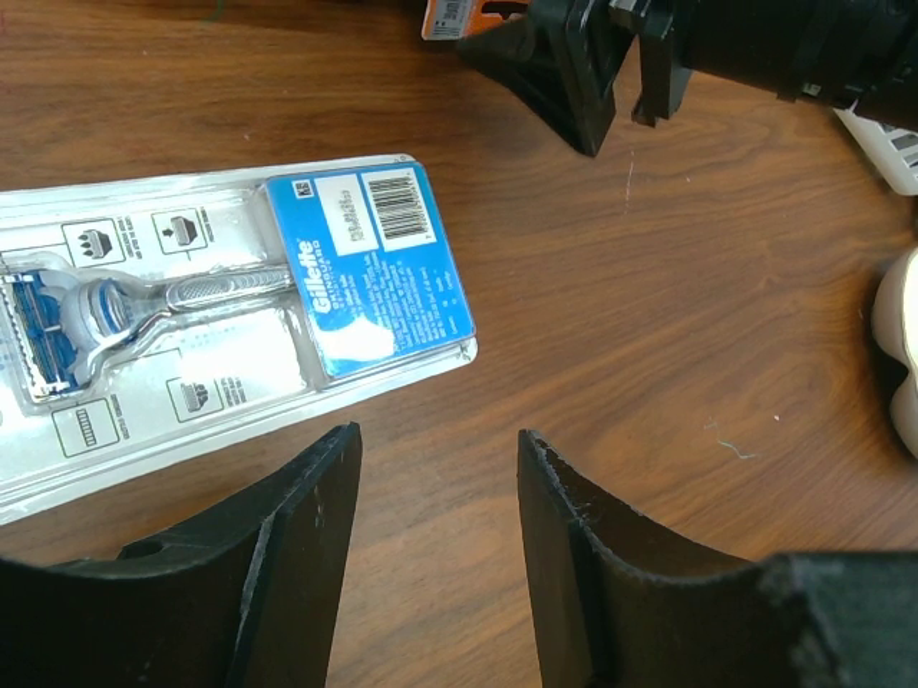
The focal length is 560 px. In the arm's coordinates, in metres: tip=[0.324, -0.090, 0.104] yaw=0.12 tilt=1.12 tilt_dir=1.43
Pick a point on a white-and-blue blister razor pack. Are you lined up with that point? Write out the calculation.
White-and-blue blister razor pack: at (190, 314)
Where the gripper would land if it went straight down: (337, 450)
Offset right in the image ≈ -0.061 m
Offset up in the image ≈ 0.049 m
Image right, in the arm's axes = (cos(yaw), sin(yaw)) = (cos(0.12), sin(0.12)) = (0.993, 0.120)
Image up, in the arm's axes = (-sin(yaw), cos(yaw)) = (-0.120, 0.993)
Move = offset right × image right + offset up × image up = -0.061 × (0.993, 0.120) + 0.049 × (-0.120, 0.993) = (-0.066, 0.041) m
New position = tip + move = (0.324, -0.090) + (-0.066, 0.041) = (0.258, -0.049) m
Distance to move = √((-0.066)² + 0.041²) = 0.078 m
Lined up (within 0.02 m)? 0.078 ≥ 0.02, so no
